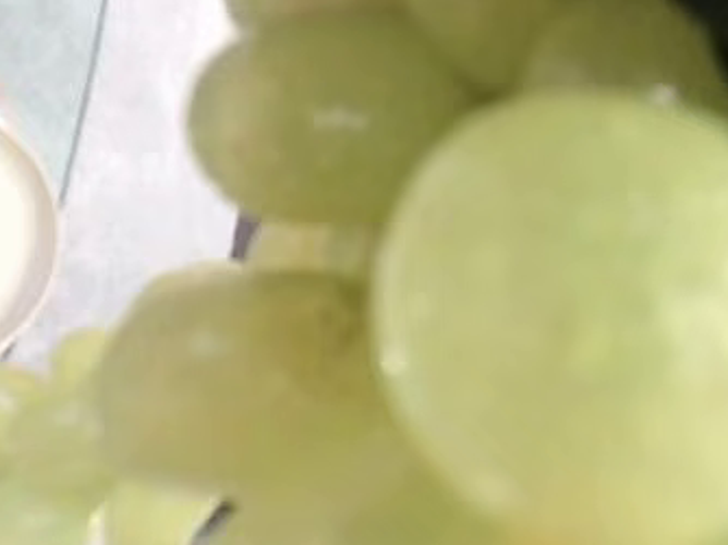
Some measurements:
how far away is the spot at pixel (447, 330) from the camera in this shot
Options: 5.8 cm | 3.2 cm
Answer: 5.8 cm
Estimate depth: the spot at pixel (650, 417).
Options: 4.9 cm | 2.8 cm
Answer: 4.9 cm
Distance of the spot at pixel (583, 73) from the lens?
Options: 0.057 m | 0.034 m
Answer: 0.057 m
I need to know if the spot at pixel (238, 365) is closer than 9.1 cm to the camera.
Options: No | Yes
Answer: Yes
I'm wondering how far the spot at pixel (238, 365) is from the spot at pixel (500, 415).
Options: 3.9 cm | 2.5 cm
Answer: 2.5 cm
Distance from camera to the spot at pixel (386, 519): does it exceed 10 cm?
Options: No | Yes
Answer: No
